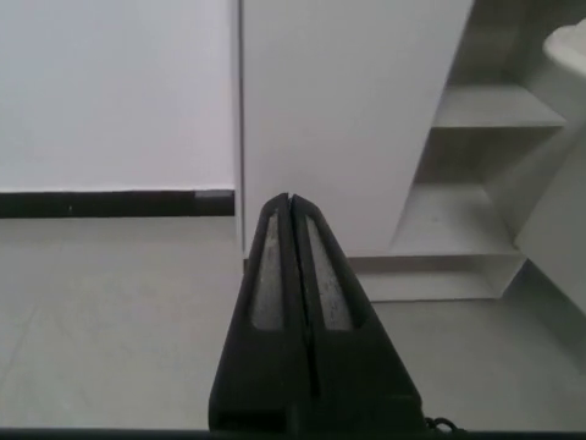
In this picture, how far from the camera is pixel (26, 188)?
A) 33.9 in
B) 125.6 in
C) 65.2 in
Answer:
A
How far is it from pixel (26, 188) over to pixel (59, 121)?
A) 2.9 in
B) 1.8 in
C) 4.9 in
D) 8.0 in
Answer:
D
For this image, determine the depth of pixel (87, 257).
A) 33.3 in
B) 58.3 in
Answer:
A
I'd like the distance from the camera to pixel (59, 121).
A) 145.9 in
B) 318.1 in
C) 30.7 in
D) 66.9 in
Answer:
C
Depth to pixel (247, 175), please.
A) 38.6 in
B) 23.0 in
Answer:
B
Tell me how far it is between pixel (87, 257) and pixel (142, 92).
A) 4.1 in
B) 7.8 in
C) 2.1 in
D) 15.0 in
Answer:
D
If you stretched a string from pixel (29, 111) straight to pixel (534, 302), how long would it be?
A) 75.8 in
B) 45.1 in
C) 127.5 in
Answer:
B
